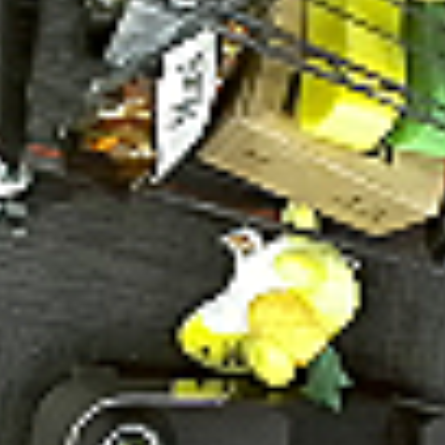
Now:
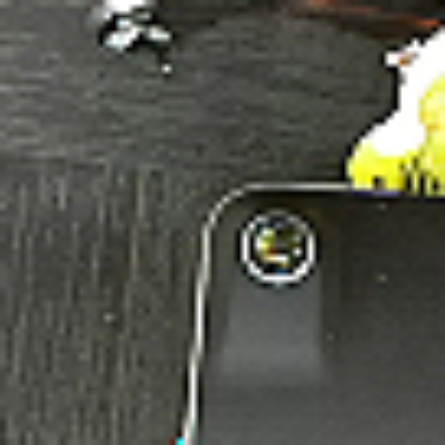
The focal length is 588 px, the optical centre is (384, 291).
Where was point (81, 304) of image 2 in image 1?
out of view
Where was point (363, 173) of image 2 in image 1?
[192, 341]
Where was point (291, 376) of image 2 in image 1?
out of view
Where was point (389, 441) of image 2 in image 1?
out of view
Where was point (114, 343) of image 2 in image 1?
out of view
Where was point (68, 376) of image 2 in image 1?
out of view
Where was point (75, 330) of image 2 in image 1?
out of view
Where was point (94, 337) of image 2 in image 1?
out of view
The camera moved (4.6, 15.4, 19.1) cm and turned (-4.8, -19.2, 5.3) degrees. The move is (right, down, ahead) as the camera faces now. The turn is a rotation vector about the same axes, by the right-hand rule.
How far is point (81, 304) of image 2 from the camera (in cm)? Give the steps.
Same point in image 1: out of view, so can't triangulate
Estimated depth: about 66.3 cm
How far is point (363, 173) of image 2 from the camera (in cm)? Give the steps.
Same point in image 1: (192, 341)
Lens distortion: small
With the camera's turn undone = (192, 341) rotated by (4.8, 19.2, -5.3) degrees = (399, 298)
Parallax in y = 298 - 173 = 125 px
Pixels from centre = 298 - 291 = 7 px
Depth = (focal length * move down - pixels from centre * move ahead) / parallax = (588 * 15.4 - 7 * 19.1) / 125 = (9055.2 - 133.7) / 125 = 8921.5 / 125 = 71.4 cm
